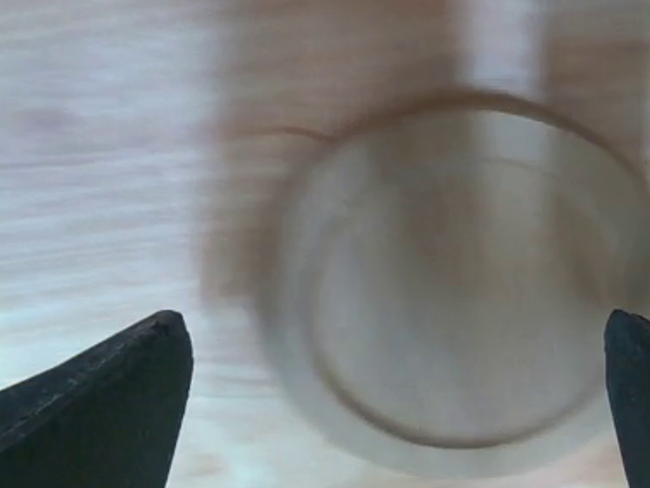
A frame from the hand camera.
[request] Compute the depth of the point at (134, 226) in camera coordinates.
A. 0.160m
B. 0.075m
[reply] A
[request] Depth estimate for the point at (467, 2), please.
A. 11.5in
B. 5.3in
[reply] B
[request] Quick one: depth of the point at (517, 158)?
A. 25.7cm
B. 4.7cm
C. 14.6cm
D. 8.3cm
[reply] C
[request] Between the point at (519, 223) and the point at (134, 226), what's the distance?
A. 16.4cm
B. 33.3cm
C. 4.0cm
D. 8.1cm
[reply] D
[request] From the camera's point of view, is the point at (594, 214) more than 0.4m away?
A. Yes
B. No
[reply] B
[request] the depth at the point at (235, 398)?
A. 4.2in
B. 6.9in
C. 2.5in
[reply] B
